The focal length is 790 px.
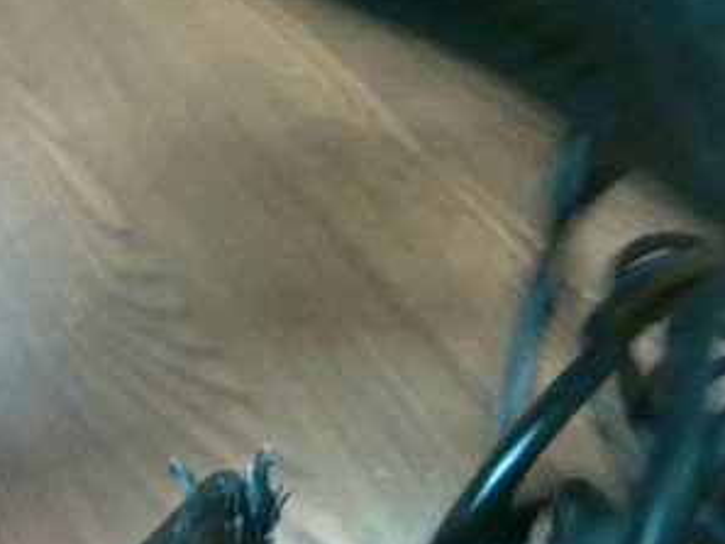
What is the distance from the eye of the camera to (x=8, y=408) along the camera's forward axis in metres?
0.434

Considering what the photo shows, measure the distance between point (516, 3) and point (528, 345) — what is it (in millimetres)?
317

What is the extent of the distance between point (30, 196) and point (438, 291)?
0.875 feet

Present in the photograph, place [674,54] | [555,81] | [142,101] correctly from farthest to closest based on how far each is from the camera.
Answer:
[142,101], [555,81], [674,54]

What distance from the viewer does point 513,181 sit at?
1.398ft

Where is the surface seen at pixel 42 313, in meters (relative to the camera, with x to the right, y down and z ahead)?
(-0.178, 0.023, 0.457)

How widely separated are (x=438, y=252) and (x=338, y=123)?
0.362 ft

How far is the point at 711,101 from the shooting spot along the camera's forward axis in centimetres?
6.2

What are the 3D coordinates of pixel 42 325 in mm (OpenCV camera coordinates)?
(-176, 29, 454)

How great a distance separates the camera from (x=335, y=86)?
0.484 meters

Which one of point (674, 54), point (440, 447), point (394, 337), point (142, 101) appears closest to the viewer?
point (674, 54)

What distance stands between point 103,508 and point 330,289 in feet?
0.501

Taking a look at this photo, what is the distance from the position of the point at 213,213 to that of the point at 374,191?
3.74 inches

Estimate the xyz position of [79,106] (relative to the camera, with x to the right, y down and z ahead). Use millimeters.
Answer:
(-185, -110, 527)

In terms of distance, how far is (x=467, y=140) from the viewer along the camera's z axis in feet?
1.461

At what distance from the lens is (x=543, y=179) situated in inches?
16.64

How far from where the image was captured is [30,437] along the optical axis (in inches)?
16.67

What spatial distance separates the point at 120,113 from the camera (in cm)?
51.5

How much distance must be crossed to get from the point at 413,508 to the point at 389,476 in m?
0.019

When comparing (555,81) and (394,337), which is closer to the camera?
(555,81)

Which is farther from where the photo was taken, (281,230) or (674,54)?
(281,230)

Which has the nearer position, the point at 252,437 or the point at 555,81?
the point at 555,81

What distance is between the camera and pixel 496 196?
16.71 inches
